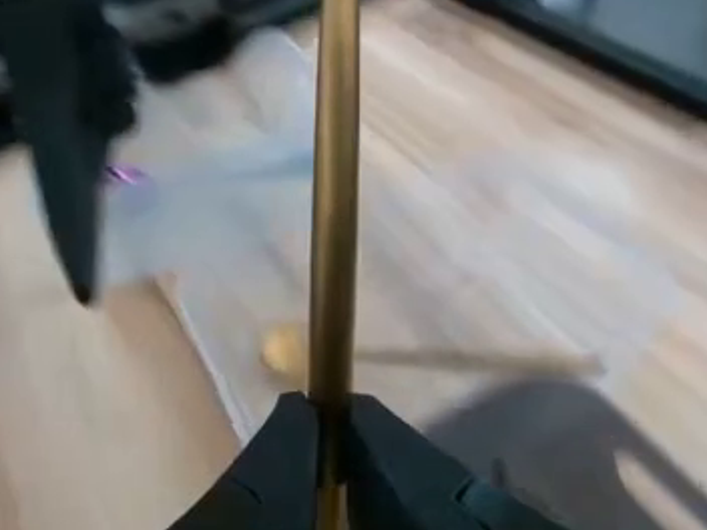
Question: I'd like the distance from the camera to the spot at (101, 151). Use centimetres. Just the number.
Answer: 19.5

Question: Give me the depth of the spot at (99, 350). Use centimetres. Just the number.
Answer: 39.6

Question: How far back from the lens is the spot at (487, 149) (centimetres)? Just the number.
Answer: 51.5

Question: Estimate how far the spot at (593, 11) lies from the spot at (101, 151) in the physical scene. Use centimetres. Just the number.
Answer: 263.9

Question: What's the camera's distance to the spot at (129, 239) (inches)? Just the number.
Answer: 18.4

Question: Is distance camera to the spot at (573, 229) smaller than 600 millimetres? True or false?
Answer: true

